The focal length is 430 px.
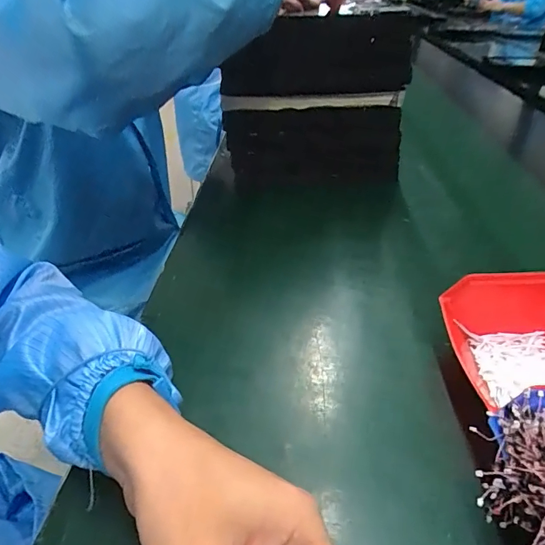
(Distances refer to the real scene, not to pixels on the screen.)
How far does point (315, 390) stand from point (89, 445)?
0.530 ft

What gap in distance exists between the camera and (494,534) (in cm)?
23.9

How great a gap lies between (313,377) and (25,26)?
338 millimetres

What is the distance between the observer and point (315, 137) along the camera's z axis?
597 mm

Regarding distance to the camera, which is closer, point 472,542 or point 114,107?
point 472,542

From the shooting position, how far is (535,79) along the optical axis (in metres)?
1.219

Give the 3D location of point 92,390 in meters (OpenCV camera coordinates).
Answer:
(-0.103, 0.067, 0.245)

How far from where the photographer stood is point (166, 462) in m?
0.198

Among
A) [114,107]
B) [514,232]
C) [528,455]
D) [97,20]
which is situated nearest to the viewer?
[528,455]

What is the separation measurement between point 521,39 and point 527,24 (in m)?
0.320

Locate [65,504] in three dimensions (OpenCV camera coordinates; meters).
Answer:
(-0.128, 0.143, 0.266)

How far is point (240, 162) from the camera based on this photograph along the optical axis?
62.4 centimetres

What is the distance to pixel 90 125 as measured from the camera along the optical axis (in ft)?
1.182

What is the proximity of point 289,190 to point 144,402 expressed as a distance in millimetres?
462

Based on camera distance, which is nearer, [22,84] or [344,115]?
[22,84]

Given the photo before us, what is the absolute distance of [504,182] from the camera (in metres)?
1.102

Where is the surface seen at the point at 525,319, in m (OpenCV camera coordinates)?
(0.212, 0.040, 0.360)

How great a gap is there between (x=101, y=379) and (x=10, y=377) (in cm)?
7.4

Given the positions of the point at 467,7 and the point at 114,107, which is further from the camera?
the point at 467,7

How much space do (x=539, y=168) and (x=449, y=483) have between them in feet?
3.357

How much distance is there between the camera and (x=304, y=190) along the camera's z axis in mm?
637

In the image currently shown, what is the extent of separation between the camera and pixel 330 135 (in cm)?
59.6

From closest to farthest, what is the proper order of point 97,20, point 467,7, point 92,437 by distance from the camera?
point 92,437
point 97,20
point 467,7
